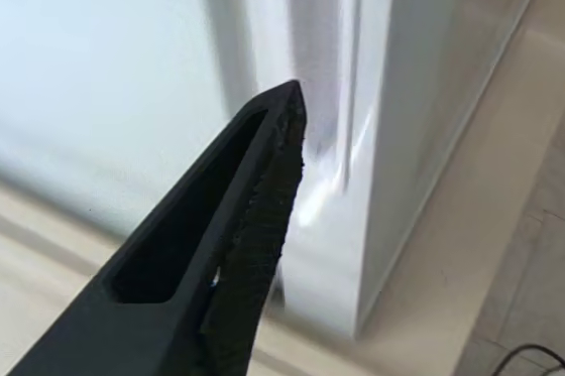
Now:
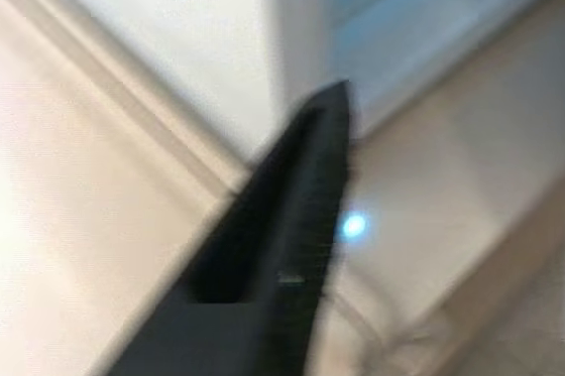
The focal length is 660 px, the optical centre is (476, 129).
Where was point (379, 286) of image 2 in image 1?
[387, 366]
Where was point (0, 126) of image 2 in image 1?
out of view
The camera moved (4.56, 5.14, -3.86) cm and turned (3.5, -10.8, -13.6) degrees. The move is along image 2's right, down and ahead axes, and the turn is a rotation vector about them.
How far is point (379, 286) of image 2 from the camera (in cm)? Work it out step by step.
In image 1: (387, 366)
Lens distortion: small
With the camera's turn undone = (387, 366) rotated by (-3.5, 10.8, 13.6) degrees = (452, 395)
Shift in y = 395 - 286 = 109 px
Pixels from centre = 395 - 129 = 266 px
Depth = (focal length × move down - pixels from centre × move ahead) / shift = (660 × 5.14 - 266 × (-3.86)) / 109 = (3392.4 - (-1026.76)) / 109 = 4419.16 / 109 = 40.5 cm
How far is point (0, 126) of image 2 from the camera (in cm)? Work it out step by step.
In image 1: out of view, so can't triangulate
Depth ≈ 42.9 cm
